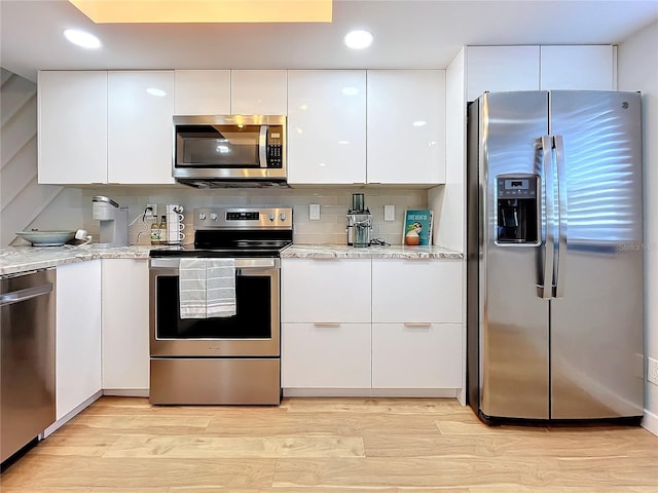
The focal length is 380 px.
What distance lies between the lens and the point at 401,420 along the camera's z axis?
2021 millimetres

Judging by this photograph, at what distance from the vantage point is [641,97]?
195cm

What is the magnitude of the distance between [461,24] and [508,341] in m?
1.61

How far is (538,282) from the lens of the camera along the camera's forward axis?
1909 millimetres

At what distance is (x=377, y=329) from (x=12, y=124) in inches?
114

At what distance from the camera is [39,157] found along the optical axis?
2.46 metres

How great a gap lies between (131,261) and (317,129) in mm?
1374

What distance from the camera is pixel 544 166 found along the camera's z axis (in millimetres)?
1860

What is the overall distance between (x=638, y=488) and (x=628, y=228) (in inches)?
45.3

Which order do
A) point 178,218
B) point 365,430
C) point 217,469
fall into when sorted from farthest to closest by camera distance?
1. point 178,218
2. point 365,430
3. point 217,469

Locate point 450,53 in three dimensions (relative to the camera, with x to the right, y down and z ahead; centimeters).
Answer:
(71, -112, 222)

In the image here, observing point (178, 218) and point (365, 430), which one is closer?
point (365, 430)

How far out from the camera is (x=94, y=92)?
246cm

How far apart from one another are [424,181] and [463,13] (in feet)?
3.09

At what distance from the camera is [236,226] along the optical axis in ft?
9.10

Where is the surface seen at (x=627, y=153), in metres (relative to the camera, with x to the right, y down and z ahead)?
(1.48, -0.46, 1.90)

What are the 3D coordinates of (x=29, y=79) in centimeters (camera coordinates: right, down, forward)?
(-206, -115, 262)

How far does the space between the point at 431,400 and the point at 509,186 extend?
4.23ft

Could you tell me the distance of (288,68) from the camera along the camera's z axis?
242 cm

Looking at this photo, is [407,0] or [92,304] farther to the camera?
[92,304]

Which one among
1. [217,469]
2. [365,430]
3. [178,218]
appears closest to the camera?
[217,469]

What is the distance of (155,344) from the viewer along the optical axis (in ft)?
7.15

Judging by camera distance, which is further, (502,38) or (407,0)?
(502,38)
